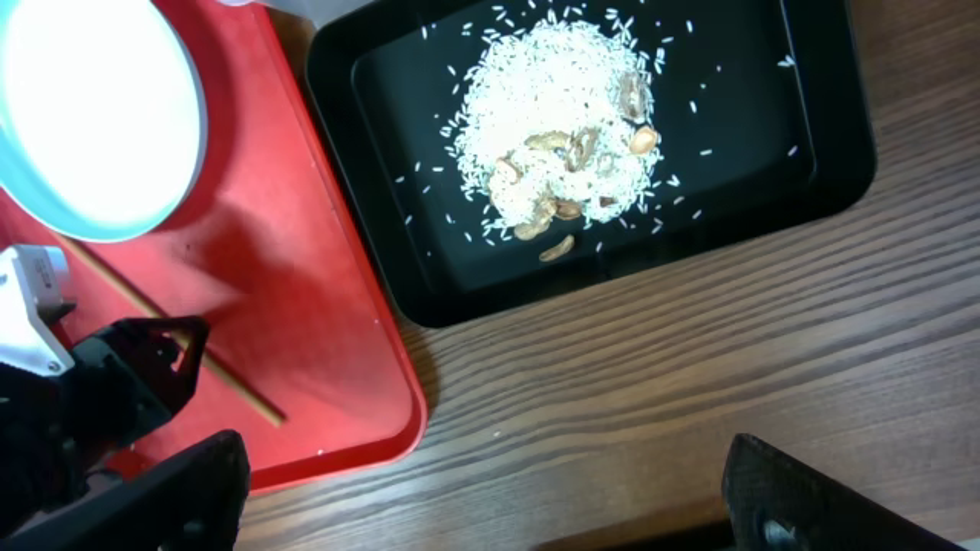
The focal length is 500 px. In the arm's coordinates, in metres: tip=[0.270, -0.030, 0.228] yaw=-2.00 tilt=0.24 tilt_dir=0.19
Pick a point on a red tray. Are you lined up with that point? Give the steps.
Red tray: at (253, 260)
Spot straight below the gripper: (538, 243)
Gap right in the picture: about -0.206 m
Gap up in the picture: about -0.019 m
Picture right, in the arm's axes = (cos(yaw), sin(yaw)) = (cos(-2.00), sin(-2.00)) = (-0.416, -0.909)
Picture up, in the arm's axes = (-sin(yaw), cos(yaw)) = (0.909, -0.416)
Move = gap right * picture right + gap up * picture up = -0.206 * (-0.416, -0.909) + (-0.019) * (0.909, -0.416) = (0.068, 0.195) m
Goal = tip + move = (0.270, -0.030) + (0.068, 0.195) = (0.338, 0.165) m
Length of the move = sqrt(0.068^2 + 0.195^2) = 0.207 m
Lined up (within 0.02 m)? 0.207 >= 0.02, so no
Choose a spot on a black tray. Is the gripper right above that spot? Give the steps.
Black tray: at (774, 107)
Spot straight below the gripper: (538, 243)
Gap right in the picture: about 0.131 m
Gap up in the picture: about 0.083 m
Picture right, in the arm's axes = (cos(yaw), sin(yaw)) = (cos(-2.00), sin(-2.00)) = (-0.416, -0.909)
Picture up, in the arm's axes = (-sin(yaw), cos(yaw)) = (0.909, -0.416)
Move = gap right * picture right + gap up * picture up = 0.131 * (-0.416, -0.909) + 0.083 * (0.909, -0.416) = (0.021, -0.154) m
Goal = tip + move = (0.270, -0.030) + (0.021, -0.154) = (0.291, -0.184) m
Length of the move = sqrt(0.021^2 + (-0.154)^2) = 0.155 m
Lined up (within 0.02 m)? 0.155 >= 0.02, so no
